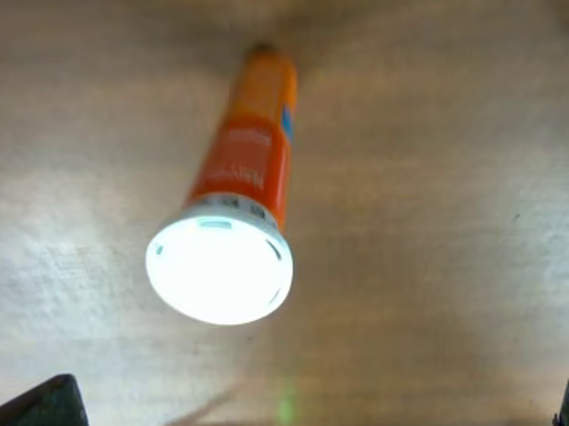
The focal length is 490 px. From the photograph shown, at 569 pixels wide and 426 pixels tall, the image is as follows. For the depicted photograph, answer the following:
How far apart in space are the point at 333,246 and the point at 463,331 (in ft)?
0.371

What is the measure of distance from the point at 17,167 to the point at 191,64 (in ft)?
0.364

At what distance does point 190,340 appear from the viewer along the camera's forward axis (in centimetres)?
33.3

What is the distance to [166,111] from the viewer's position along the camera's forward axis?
241 millimetres

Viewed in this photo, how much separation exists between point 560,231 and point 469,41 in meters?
0.126

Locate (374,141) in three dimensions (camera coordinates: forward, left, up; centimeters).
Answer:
(24.3, -4.5, 3.5)

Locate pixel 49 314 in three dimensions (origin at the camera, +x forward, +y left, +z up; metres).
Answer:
(0.325, 0.149, -0.065)

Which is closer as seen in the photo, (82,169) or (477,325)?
(82,169)

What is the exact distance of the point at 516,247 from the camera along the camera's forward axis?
0.274m

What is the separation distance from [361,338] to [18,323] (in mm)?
224

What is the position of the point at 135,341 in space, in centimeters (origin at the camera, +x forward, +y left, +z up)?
(33.6, 9.9, -8.6)

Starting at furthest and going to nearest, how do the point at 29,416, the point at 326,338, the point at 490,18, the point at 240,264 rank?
the point at 326,338, the point at 490,18, the point at 240,264, the point at 29,416

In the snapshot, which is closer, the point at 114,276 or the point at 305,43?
the point at 305,43

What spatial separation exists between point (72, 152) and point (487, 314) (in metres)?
0.259

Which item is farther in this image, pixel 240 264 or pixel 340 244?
pixel 340 244

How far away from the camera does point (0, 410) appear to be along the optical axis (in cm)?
8.1

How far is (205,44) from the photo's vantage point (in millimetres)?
222

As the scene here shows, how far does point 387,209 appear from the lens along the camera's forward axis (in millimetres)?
264

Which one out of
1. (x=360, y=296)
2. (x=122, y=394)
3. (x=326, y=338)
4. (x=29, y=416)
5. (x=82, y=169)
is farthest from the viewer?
(x=122, y=394)

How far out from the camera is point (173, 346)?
1.104 ft

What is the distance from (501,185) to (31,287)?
0.282 meters

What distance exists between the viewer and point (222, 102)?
23.7 cm

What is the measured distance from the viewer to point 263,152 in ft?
0.479
